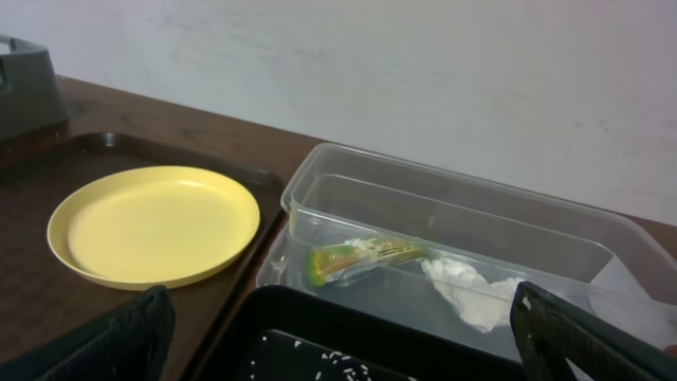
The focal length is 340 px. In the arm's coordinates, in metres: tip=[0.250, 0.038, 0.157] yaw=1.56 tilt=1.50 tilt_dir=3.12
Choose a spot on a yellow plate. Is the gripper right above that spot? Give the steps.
Yellow plate: pixel (156, 225)
Where the gripper would land: below the picture
Gap right in the picture ≈ -0.162 m
Gap up in the picture ≈ 0.216 m
Picture right, in the arm's axes = (cos(yaw), sin(yaw)) = (cos(1.56), sin(1.56)) = (0.011, 1.000)
Picture up, in the arm's axes = (-sin(yaw), cos(yaw)) = (-1.000, 0.011)
Move = gap right * picture right + gap up * picture up = -0.162 * (0.011, 1.000) + 0.216 * (-1.000, 0.011) = (-0.218, -0.160) m
Target = tip + move = (0.250, 0.038) + (-0.218, -0.160) = (0.032, -0.122) m
Distance to move = sqrt((-0.218)^2 + (-0.160)^2) = 0.270 m
Lined up (within 0.02 m)? 0.270 >= 0.02, so no
